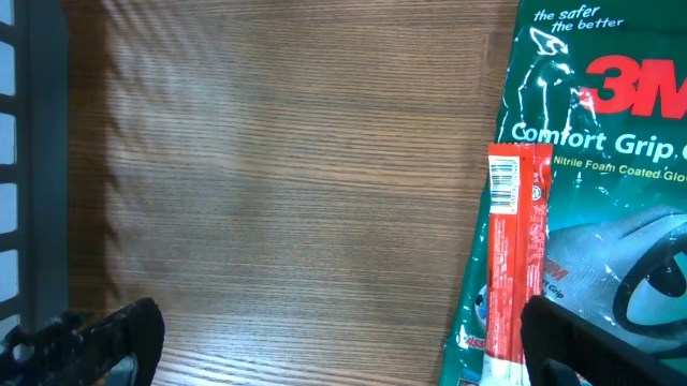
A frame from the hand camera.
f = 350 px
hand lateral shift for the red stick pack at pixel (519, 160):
9.7 cm right
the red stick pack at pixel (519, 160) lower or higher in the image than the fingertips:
higher
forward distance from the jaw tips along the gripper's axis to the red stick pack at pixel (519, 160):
10.9 cm
